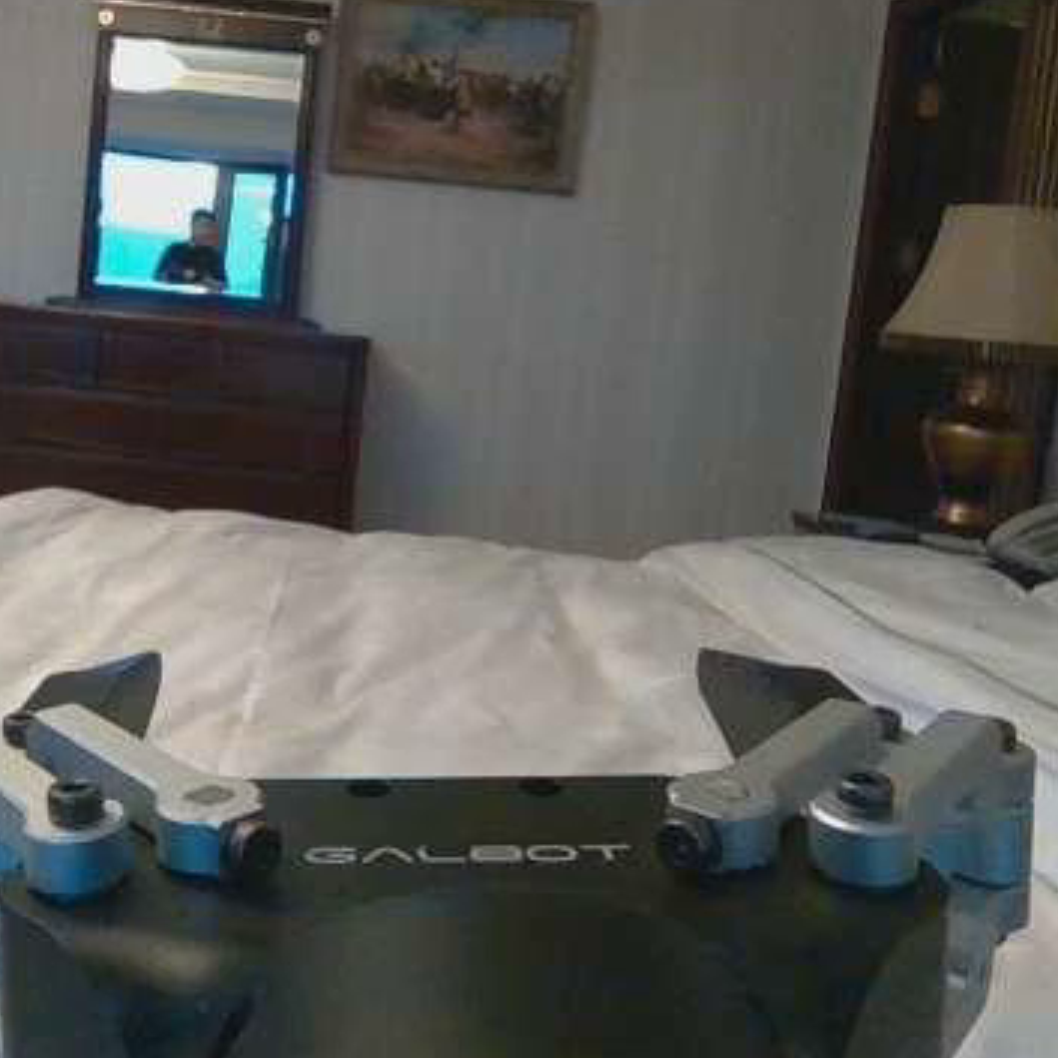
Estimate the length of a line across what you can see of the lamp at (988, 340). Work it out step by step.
Real size ≈ 56.4 cm
Opposite edges: (927, 456), (1057, 213)
Apparent size = √((1057 − 927)² + (456 − 213)²) = 276 px
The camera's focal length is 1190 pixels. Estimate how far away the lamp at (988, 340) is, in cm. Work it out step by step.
Distance from the camera = focal length × real size / apparent size = 1190 × 56.4 / 276 = 243.2 cm
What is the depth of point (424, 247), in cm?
368.7
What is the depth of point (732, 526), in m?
3.78
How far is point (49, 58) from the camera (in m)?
3.60
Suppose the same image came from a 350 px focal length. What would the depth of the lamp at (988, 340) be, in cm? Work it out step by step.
Distance from the camera = focal length × real size / apparent size = 350 × 56.4 / 276 = 71.5 cm
